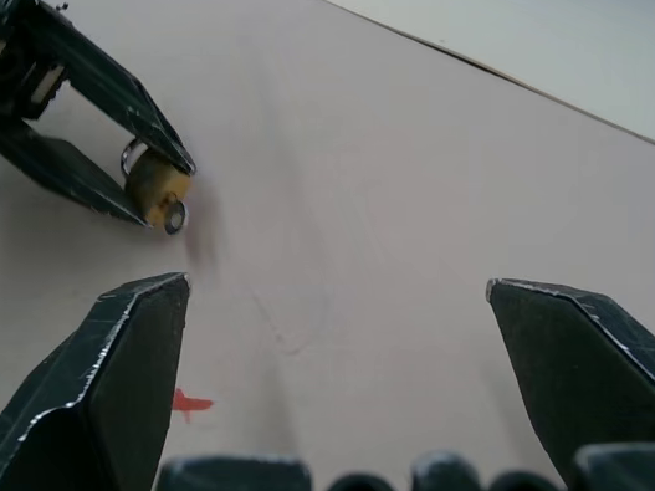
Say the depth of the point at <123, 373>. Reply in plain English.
Estimated at 6.5 centimetres.
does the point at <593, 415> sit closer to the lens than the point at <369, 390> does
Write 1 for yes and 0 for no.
1
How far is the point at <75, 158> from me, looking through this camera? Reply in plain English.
18.8 centimetres, roughly.
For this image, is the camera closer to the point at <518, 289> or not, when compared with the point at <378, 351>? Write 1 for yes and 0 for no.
1
